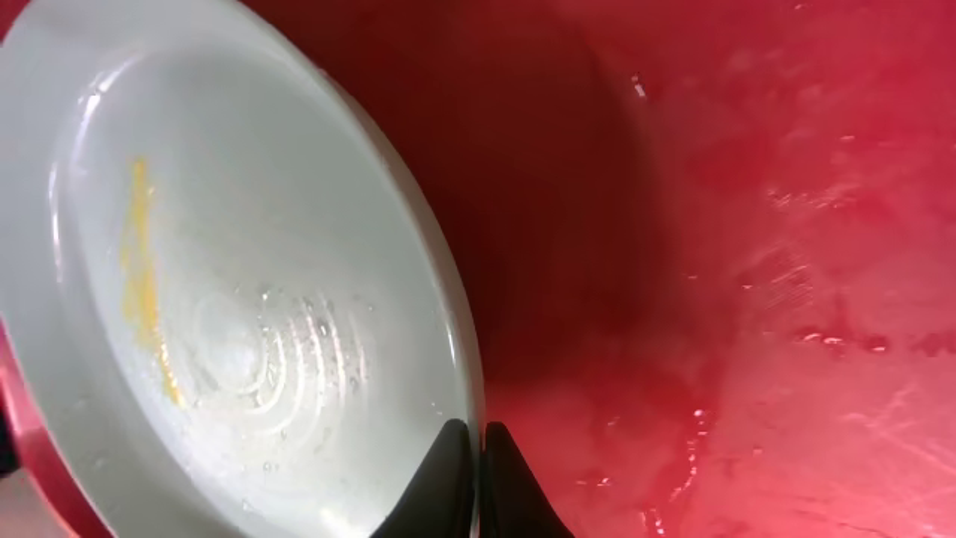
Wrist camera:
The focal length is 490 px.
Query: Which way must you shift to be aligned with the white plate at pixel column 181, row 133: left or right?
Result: It's left for the white plate.
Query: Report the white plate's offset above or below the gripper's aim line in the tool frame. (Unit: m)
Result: Jog 0.050 m up.
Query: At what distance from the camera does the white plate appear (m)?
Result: I'd say 0.130 m.
